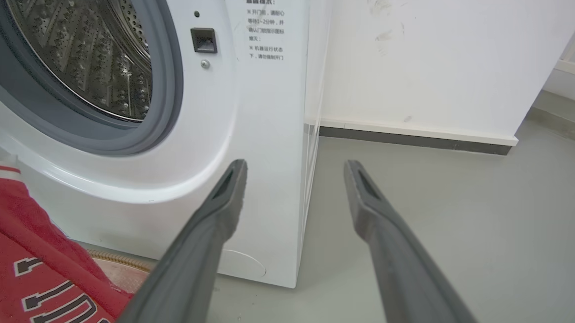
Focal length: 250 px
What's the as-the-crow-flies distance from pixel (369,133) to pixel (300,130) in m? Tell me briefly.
The vector from pixel (369,133) to pixel (300,130) has a length of 0.740 metres.
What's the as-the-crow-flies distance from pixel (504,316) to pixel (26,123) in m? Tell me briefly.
The vector from pixel (504,316) to pixel (26,123) has a length of 0.909 metres.
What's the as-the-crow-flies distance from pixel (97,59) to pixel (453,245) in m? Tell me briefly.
The vector from pixel (97,59) to pixel (453,245) has a length of 0.952 metres.
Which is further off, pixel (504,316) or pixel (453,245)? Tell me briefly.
Checking pixel (504,316) against pixel (453,245), the farther from the camera turns out to be pixel (453,245).
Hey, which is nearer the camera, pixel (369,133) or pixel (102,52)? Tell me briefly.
Checking pixel (369,133) against pixel (102,52), the one with less depth is pixel (102,52).
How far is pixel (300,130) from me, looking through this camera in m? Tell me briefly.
The depth of pixel (300,130) is 0.248 metres.
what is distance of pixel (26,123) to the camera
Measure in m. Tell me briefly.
From the viewpoint of this photo, pixel (26,123) is 0.361 metres away.
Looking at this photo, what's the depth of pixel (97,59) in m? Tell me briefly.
From where the picture was taken, pixel (97,59) is about 0.549 metres away.
